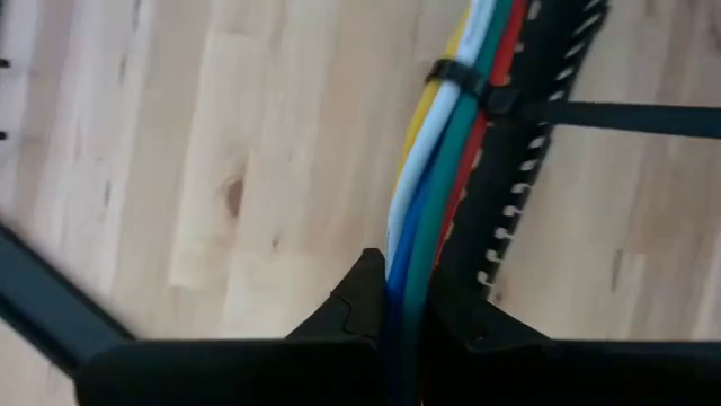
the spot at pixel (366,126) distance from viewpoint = 242 mm
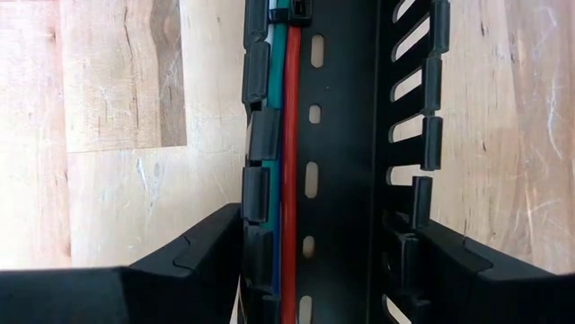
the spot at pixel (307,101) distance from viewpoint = 100 mm
